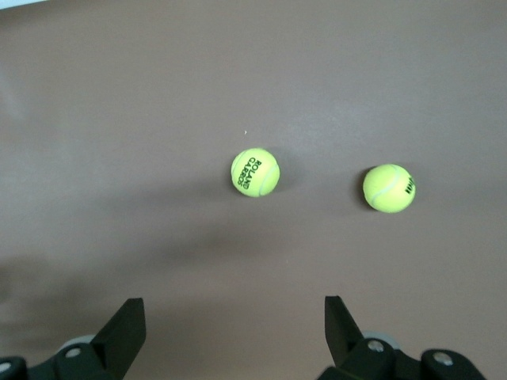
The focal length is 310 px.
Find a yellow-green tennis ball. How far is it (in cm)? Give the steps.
Location: (388, 185)
Opposite edges: (389, 164), (389, 212)
Apparent size = 212 - 164 = 48 px
True size ≈ 6.6 cm
Depth = focal length * true size / apparent size = 310 * 6.6 / 48 = 42.6 cm
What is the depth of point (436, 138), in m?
0.451
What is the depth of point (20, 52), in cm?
46.6
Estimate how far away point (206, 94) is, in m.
0.460
